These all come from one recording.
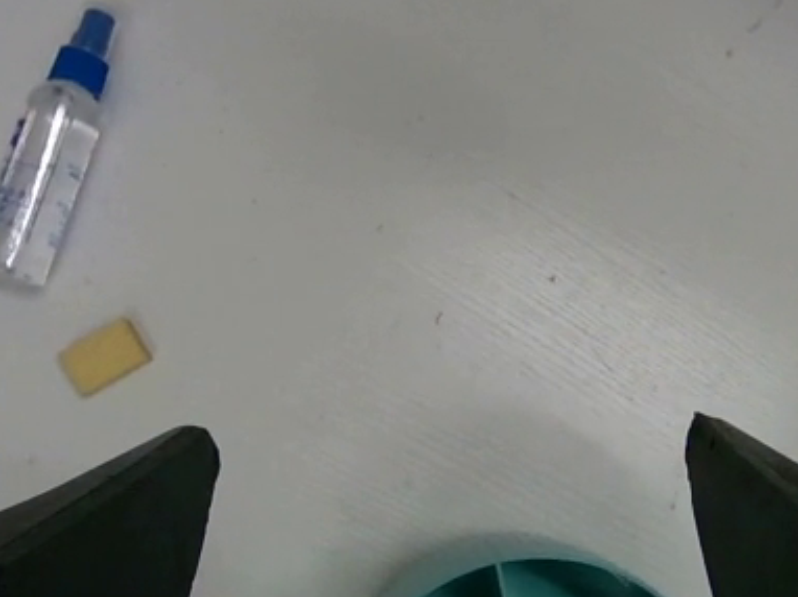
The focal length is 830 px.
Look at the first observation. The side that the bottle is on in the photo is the left.
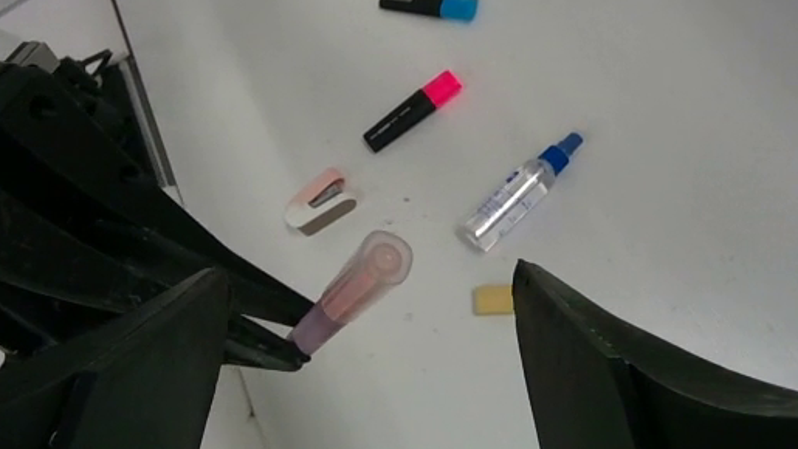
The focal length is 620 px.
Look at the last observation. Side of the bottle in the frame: right.
